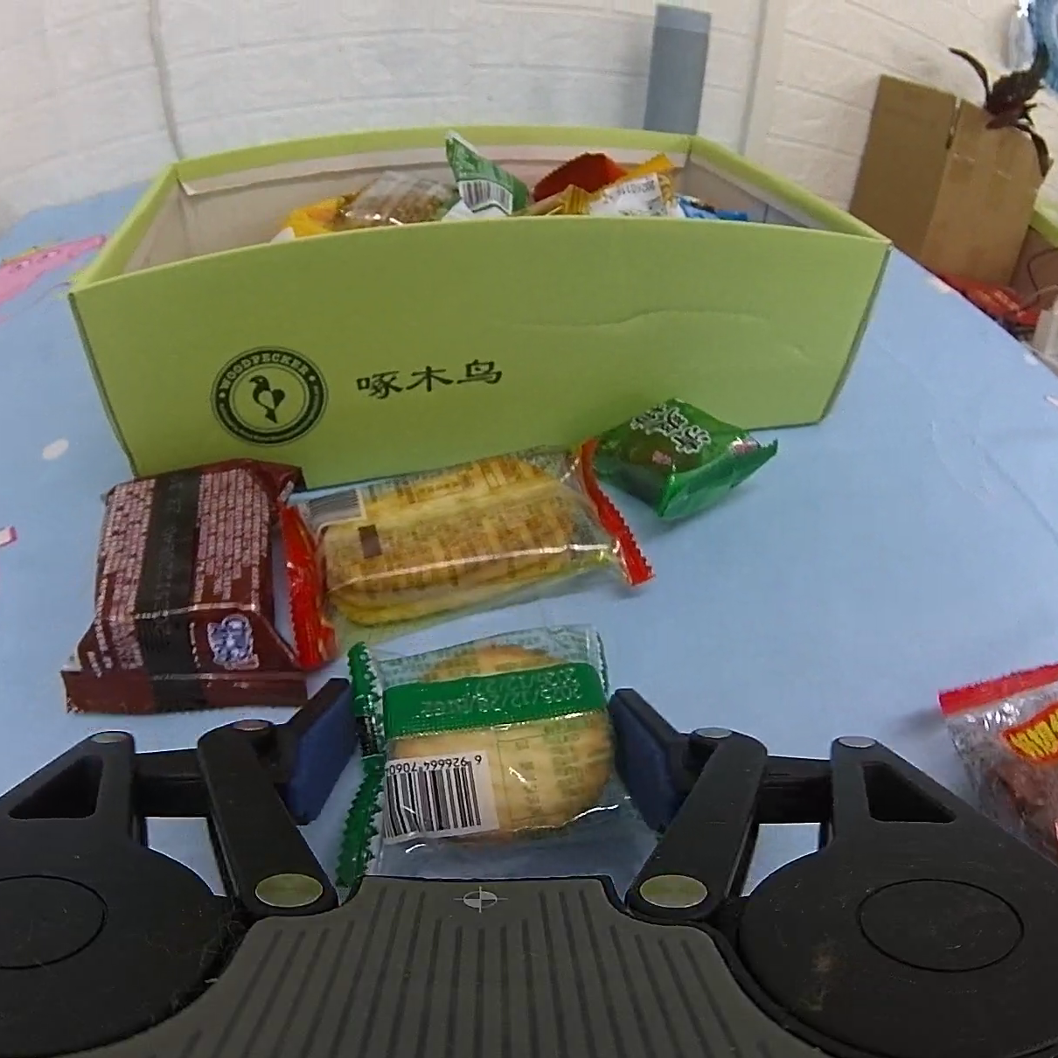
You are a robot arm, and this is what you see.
For someone opposite the camera, to bring the small green packet at (685, 450) closer to the yellow cracker packet at (458, 543), should I say move it to your left or right?
(A) right
(B) left
Answer: A
First claim: the green-banded biscuit packet at (493, 744) is nearer the camera than the small green packet at (685, 450). Second claim: the small green packet at (685, 450) is nearer the camera than the green-banded biscuit packet at (493, 744). Which is false, the first claim or the second claim?
(A) the second claim
(B) the first claim
Answer: A
Could the gripper sweep through the whole right half of the photo and hit the brown packet at (185, 576)?
(A) yes
(B) no
Answer: B
After rotating the image 180 degrees, is the brown packet at (185, 576) on the left or right of the yellow cracker packet at (458, 543)?
(A) right
(B) left
Answer: A
